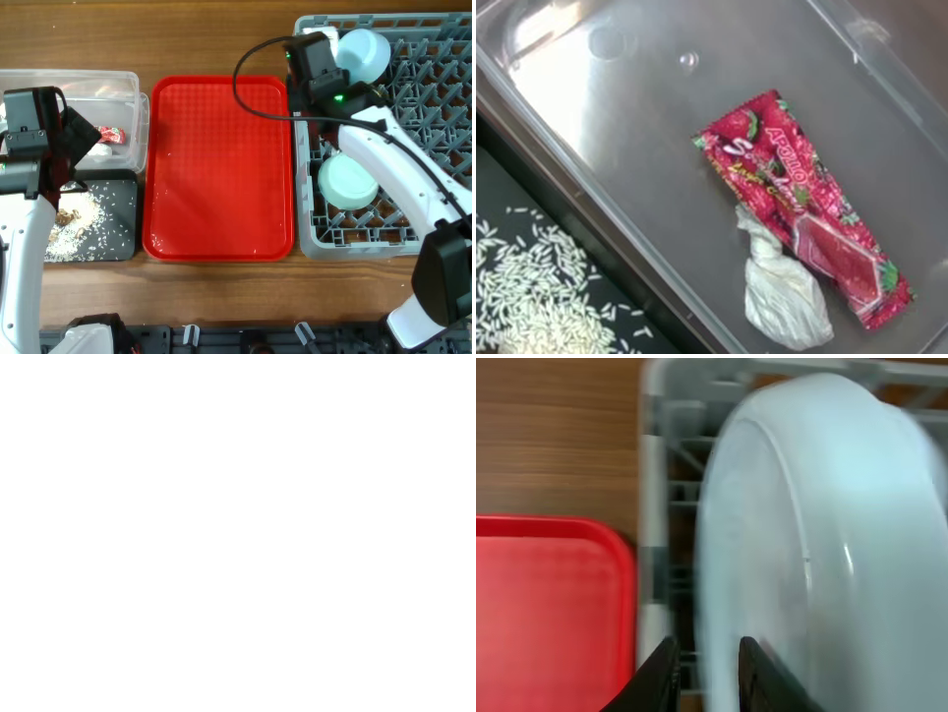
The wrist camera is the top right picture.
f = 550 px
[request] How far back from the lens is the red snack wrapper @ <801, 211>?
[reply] 276 millimeters
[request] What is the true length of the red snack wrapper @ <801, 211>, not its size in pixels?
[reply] 134 millimeters
